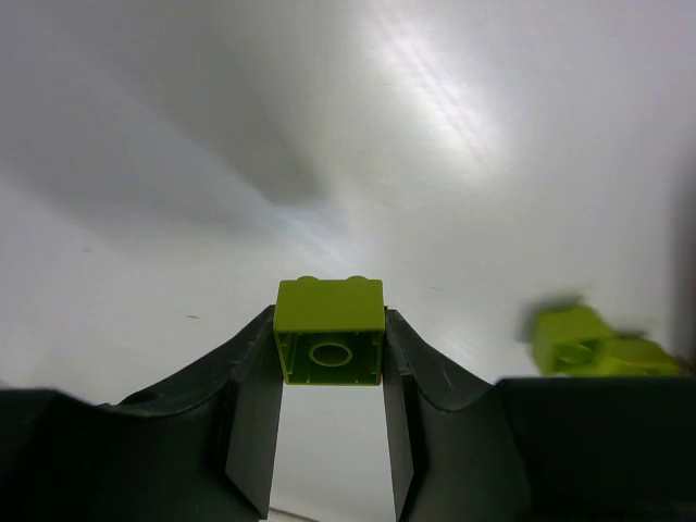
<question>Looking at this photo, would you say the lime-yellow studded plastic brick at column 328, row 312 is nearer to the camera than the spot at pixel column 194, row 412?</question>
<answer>No.</answer>
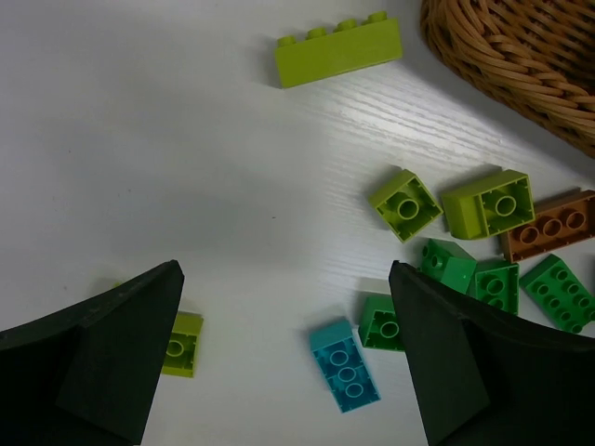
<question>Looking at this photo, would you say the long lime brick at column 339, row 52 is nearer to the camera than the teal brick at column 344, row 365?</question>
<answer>Yes.</answer>
